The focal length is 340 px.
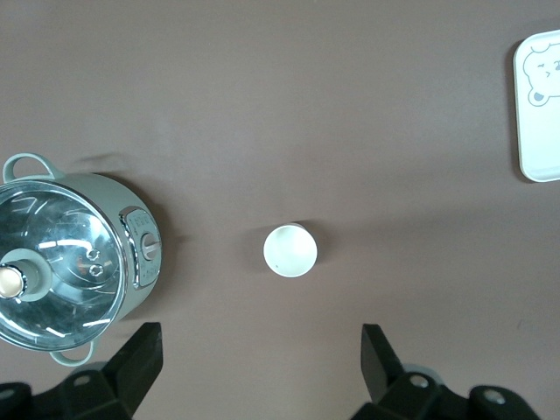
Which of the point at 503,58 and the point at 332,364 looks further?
the point at 332,364

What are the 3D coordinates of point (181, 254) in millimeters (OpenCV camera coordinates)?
(-175, 70, 587)

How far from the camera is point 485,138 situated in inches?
21.03

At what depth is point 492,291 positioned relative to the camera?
0.569 m

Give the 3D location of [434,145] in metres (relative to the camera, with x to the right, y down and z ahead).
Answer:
(0.242, -0.109, 0.540)

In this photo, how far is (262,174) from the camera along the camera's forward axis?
56.0 centimetres

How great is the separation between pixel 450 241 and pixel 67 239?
60.5 cm

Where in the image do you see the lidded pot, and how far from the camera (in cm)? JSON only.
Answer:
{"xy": [70, 254], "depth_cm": 50.7}

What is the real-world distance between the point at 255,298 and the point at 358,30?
46.7cm

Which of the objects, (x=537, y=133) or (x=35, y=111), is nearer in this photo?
(x=537, y=133)

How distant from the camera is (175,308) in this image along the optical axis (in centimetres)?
60.2

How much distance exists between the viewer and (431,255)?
565mm

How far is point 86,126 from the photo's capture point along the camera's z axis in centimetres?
56.2

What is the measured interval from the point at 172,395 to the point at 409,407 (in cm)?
65.0

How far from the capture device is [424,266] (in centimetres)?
56.8

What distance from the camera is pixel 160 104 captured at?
55.1 cm

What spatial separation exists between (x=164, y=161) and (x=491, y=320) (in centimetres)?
61.6
